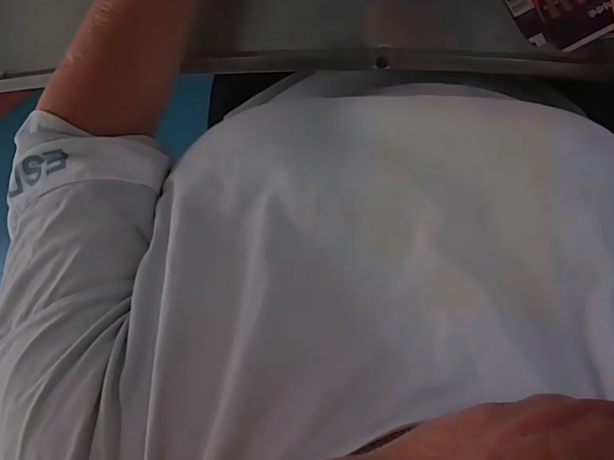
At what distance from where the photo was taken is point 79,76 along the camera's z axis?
25.5 cm

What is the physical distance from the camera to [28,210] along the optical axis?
23.8 centimetres

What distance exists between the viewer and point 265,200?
0.716 feet

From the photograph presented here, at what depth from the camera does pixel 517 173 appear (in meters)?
0.213
